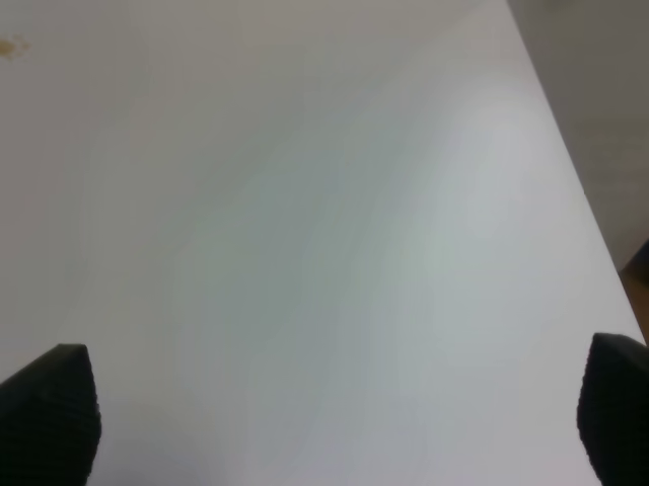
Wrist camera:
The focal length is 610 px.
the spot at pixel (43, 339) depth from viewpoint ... 37.2 centimetres
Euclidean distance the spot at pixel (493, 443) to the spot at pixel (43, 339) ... 27.3 centimetres
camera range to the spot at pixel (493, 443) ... 35.3 centimetres
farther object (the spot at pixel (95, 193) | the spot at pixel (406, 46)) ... The spot at pixel (406, 46)
